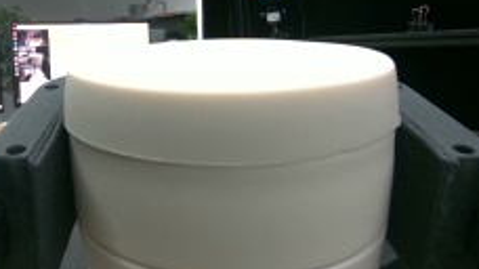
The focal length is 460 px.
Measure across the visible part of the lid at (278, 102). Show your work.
True size ≈ 5.4 cm
Endpoints: (66, 102), (398, 102)
Size in pixels = 398 - 66 = 332 px
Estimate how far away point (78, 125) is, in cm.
7.3
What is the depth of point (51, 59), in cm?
185.8
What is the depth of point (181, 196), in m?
0.06
